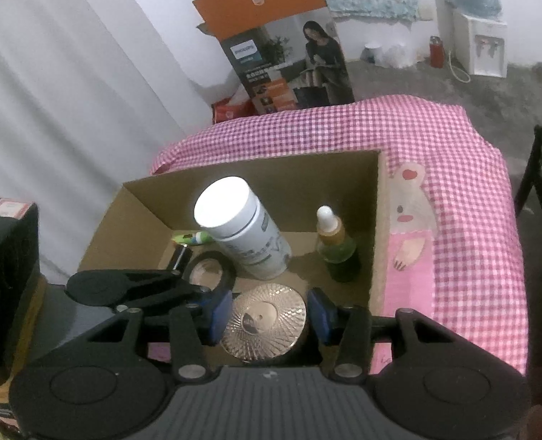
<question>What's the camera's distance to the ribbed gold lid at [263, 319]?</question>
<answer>152mm</answer>
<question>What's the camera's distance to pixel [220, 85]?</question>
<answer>1380mm</answer>
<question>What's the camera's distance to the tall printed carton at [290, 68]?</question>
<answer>913mm</answer>
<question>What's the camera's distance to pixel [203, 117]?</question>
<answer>1361mm</answer>
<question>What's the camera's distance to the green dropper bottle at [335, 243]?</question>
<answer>191mm</answer>
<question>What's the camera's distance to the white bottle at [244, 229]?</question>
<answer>206mm</answer>
